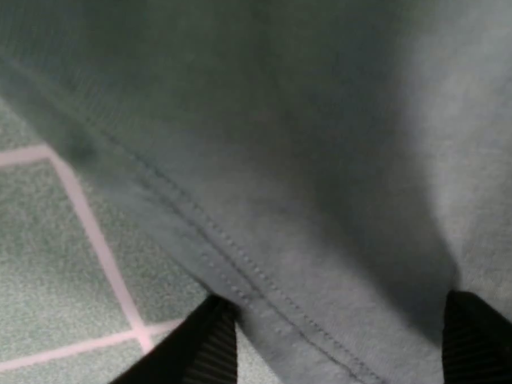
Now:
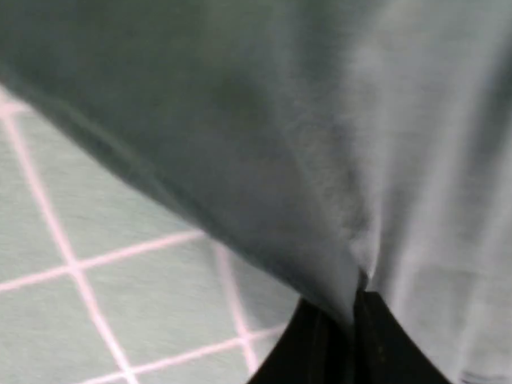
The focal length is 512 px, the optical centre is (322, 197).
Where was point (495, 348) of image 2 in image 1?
out of view
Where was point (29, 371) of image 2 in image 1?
out of view
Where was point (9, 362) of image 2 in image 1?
out of view
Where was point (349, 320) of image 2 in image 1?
on the gripper
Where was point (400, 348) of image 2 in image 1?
on the gripper
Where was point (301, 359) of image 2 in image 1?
on the gripper
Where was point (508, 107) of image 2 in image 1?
out of view
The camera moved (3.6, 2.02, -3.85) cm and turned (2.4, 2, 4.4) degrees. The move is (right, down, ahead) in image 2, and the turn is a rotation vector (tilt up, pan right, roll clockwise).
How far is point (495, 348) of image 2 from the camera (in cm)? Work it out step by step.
In image 1: out of view, so can't triangulate
Depth by eye ≈ 16.7 cm
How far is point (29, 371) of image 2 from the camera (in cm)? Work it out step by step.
In image 1: out of view, so can't triangulate
Depth by eye ≈ 17.0 cm
